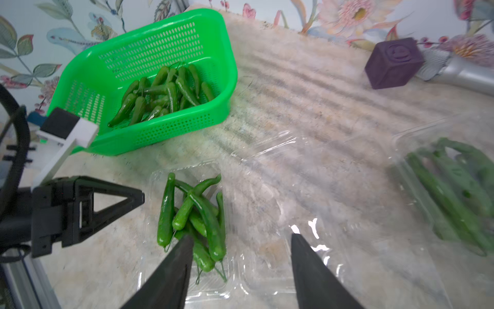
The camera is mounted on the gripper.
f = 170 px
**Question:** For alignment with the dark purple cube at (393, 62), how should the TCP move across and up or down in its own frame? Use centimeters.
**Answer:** Right: 26.3 centimeters / up: 7.7 centimeters

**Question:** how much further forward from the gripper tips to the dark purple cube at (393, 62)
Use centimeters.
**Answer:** 27.0 centimeters

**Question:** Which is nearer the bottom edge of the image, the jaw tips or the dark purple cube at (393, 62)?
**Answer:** The jaw tips

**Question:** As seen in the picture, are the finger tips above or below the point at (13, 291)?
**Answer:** Above

